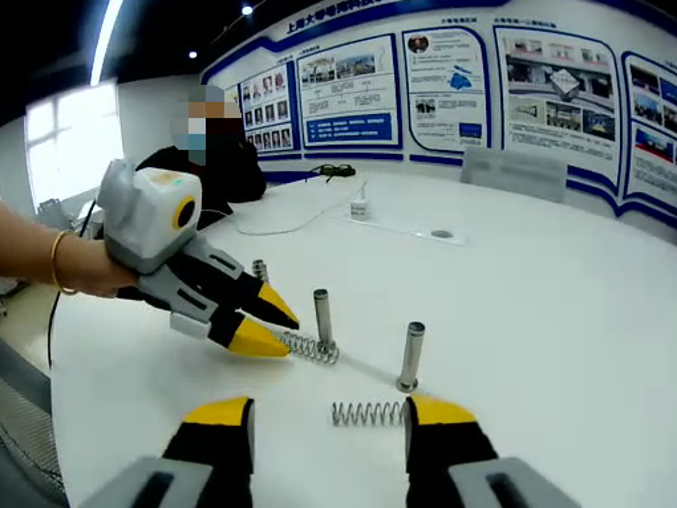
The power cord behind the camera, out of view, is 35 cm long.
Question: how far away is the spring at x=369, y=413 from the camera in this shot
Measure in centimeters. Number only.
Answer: 17.0

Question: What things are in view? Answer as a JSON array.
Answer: ["springs", "upright pins", "gripper fingers", "white handheld device", "hand", "bracelet", "table", "seated person", "small white bottle", "wall posters", "window", "ceiling lights"]

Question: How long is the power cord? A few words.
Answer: 35 cm long

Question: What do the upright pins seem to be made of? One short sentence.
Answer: They seem to be made of shiny metal.

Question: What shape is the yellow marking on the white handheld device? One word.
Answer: Ring

